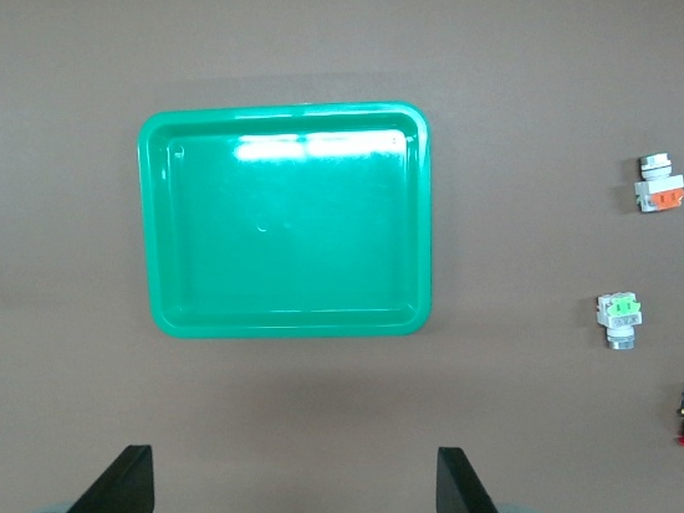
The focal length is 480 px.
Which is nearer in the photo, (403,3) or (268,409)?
(403,3)

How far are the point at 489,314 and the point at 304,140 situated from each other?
302 mm

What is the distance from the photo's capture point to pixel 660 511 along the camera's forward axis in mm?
602

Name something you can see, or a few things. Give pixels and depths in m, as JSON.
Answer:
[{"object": "green tray", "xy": [286, 220], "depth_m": 0.576}]

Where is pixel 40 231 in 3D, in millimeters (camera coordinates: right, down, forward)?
(-376, -31, 587)

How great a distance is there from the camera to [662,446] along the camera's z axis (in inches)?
23.39

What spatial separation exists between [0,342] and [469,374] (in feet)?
1.972

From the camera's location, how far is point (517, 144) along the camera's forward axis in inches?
22.15

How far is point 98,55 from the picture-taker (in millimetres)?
564

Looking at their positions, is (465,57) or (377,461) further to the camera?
(377,461)

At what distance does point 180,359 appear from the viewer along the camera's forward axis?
0.598m

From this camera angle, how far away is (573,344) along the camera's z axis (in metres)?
0.584

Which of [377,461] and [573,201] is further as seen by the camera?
[377,461]

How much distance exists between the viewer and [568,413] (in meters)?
0.593

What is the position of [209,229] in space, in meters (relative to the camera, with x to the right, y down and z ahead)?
(-0.161, -0.033, 0.580)

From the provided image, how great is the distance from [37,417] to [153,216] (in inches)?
12.71

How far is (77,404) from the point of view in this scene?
60.9cm

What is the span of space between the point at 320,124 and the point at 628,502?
60.4cm
